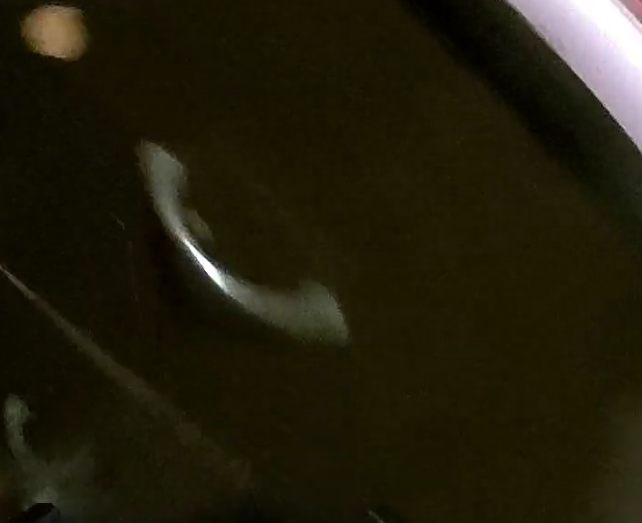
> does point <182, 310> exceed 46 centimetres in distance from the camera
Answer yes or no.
no
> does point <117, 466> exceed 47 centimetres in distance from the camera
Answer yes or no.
no
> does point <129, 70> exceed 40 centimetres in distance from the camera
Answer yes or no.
no
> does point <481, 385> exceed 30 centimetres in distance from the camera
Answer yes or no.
no
